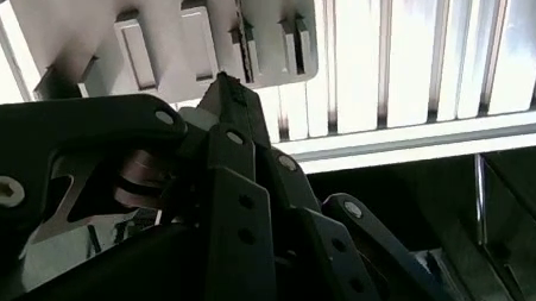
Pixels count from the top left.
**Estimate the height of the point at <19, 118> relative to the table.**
9.9 inches.

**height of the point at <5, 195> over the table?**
10.7 inches.

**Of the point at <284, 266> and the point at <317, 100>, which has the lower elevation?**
The point at <317, 100>.

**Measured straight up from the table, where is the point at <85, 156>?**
9.8 inches.

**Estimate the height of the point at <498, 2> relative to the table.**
0.0 inches.

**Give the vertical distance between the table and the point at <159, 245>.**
10.6 inches.

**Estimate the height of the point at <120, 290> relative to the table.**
11.1 inches.

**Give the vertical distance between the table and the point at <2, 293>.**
11.1 inches.

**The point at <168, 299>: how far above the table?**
11.0 inches.

